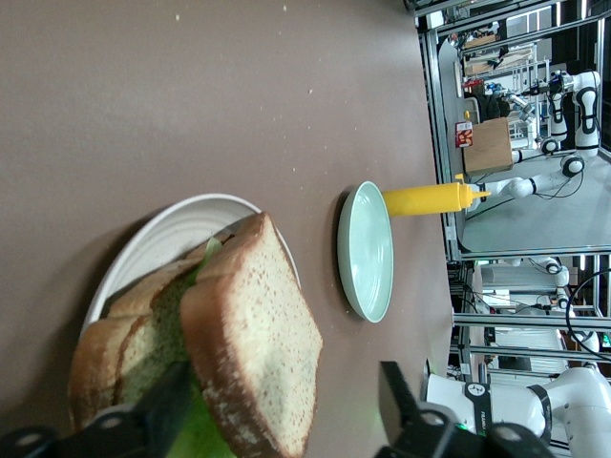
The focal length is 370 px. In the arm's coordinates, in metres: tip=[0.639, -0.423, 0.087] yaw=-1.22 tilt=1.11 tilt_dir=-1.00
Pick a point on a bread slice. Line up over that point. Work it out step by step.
Bread slice: at (253, 341)
Spot straight below the gripper: (261, 369)
Error right in the image ≈ -0.002 m
Error up in the image ≈ 0.013 m
Image right, in the arm's axes = (cos(yaw), sin(yaw)) = (cos(-1.22), sin(-1.22)) = (0.344, -0.939)
Image up, in the arm's axes = (-sin(yaw), cos(yaw)) = (0.939, 0.344)
Move = error right × image right + error up × image up = -0.002 × (0.344, -0.939) + 0.013 × (0.939, 0.344) = (0.012, 0.006) m
Target = tip + move = (0.639, -0.423) + (0.012, 0.006) = (0.651, -0.417) m
Length of the move = √(0.012² + 0.006²) = 0.013 m
Already lined up (within 0.02 m)? 0.013 < 0.02, so yes
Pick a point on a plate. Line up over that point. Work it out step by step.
Plate: at (366, 260)
Spot straight below the gripper: (261, 369)
Error right in the image ≈ 0.393 m
Error up in the image ≈ 0.064 m
Image right, in the arm's axes = (cos(yaw), sin(yaw)) = (cos(-1.22), sin(-1.22)) = (0.344, -0.939)
Image up, in the arm's axes = (-sin(yaw), cos(yaw)) = (0.939, 0.344)
Move = error right × image right + error up × image up = 0.393 × (0.344, -0.939) + 0.064 × (0.939, 0.344) = (0.195, -0.347) m
Target = tip + move = (0.639, -0.423) + (0.195, -0.347) = (0.834, -0.770) m
Length of the move = √(0.195² + (-0.347)²) = 0.398 m
Already lined up (within 0.02 m)? 0.398 ≥ 0.02, so no
